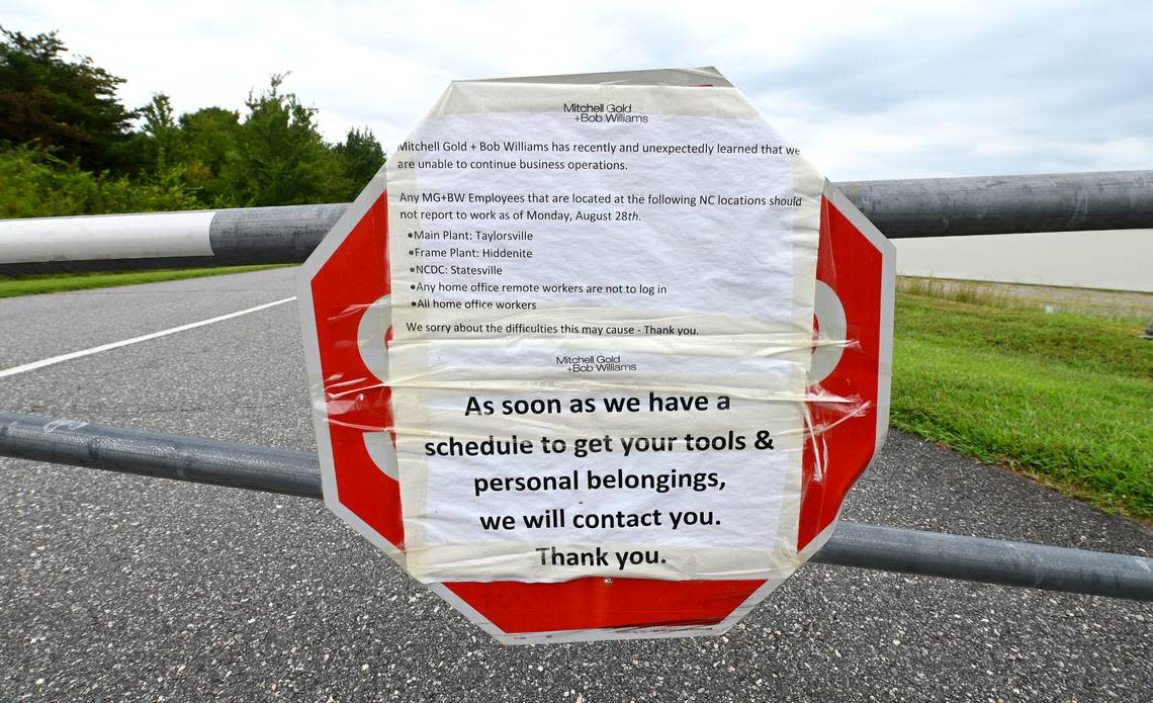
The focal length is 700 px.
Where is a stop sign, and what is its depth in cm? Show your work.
Pixel: (588, 600)
Endpoints: (316, 424), (883, 433)
Span in the image = √((883 − 316)² + (433 − 424)²) = 567 px
Actual span ≈ 57.3 cm
Distance from the camera = focal length × actual span ÷ span in the image = 700 × 57.3 ÷ 567 = 70.7 cm
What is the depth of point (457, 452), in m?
0.701
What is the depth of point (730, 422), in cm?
70.0
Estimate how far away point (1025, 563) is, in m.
0.781
